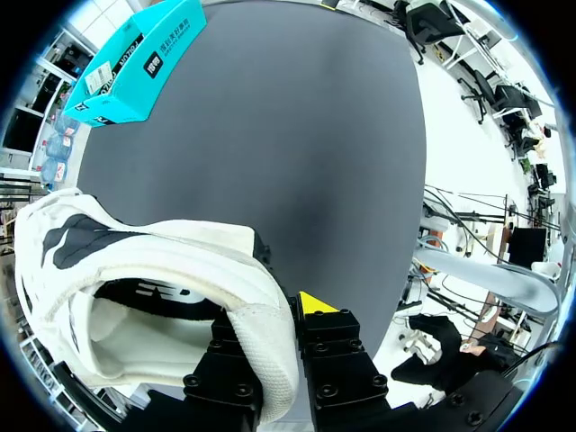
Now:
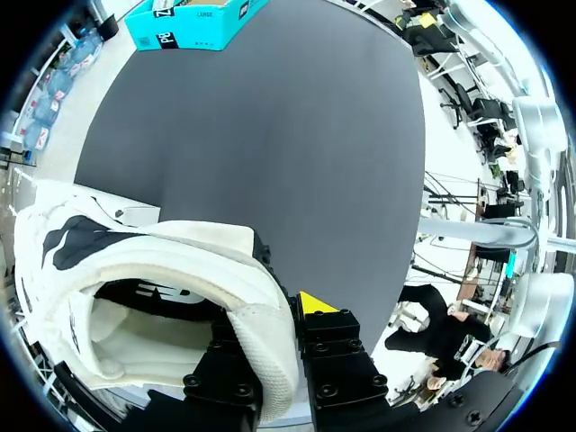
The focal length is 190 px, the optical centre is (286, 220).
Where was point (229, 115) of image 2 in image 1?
[153, 205]
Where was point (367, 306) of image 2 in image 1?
hidden
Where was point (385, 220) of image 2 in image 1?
[343, 301]
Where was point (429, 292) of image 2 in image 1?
[443, 326]
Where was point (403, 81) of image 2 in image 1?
[391, 87]
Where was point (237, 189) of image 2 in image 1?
hidden
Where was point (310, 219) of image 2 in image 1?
hidden
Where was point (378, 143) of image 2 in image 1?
[335, 203]
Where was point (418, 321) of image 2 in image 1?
[433, 350]
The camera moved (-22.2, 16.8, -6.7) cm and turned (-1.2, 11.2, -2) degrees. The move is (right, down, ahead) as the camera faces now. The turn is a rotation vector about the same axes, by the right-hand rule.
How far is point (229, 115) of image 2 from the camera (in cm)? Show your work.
In image 1: (153, 205)
Lens distortion: too large to triangulate
Depth by eye ≈ 33.7 cm
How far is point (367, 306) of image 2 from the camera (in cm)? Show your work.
In image 1: hidden, so can't triangulate
Depth by eye ≈ 46.8 cm
